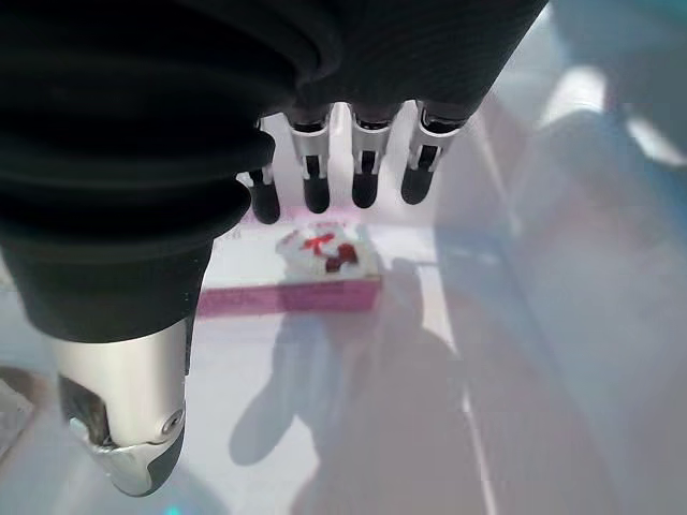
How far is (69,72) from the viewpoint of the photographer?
0.128ft

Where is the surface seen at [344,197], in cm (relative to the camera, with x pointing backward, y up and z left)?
(-25.1, 4.8, -0.4)

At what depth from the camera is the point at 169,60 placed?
1.69 inches

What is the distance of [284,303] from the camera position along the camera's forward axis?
20.1 cm

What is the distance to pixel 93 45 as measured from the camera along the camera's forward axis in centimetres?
3.9

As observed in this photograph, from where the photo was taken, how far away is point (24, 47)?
0.118 ft

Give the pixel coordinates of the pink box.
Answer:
[322, 274]

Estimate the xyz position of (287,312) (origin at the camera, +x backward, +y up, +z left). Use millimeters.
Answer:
(-201, -32, 31)

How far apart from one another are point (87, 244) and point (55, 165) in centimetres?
1.1

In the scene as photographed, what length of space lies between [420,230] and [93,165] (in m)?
0.228

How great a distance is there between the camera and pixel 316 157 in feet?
0.394

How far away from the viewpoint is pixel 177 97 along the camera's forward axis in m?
0.047

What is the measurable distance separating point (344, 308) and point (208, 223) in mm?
152

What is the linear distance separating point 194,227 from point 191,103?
19mm

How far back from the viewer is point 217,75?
1.86 inches
